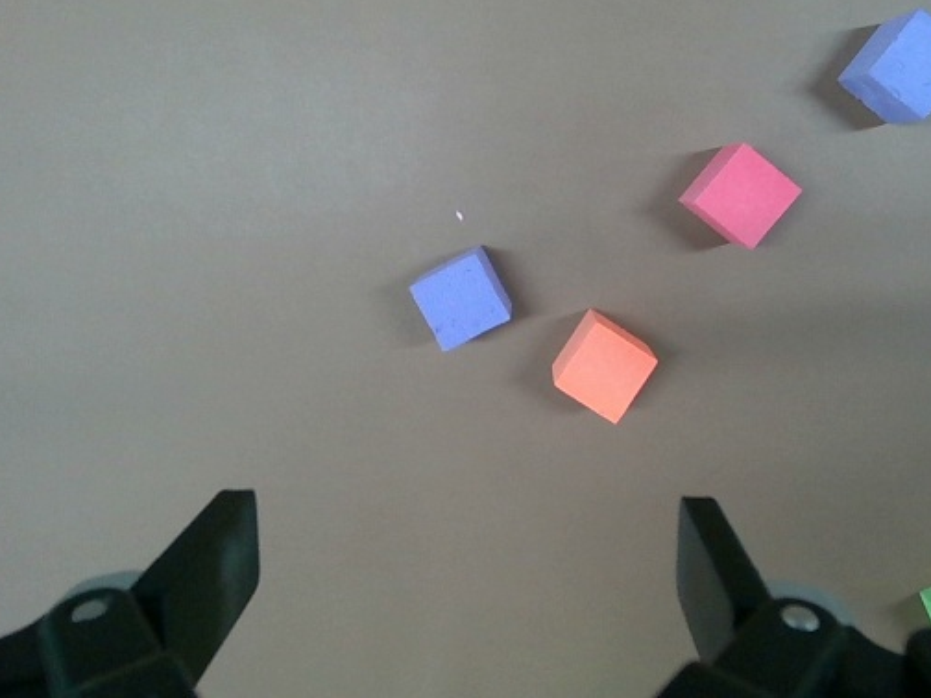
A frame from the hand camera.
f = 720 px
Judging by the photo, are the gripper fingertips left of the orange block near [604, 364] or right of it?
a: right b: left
b

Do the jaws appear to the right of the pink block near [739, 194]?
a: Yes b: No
b

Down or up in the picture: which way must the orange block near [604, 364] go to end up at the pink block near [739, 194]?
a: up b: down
a

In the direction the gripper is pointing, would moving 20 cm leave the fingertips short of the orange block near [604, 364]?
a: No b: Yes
b

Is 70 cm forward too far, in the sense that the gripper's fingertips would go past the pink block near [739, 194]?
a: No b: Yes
b

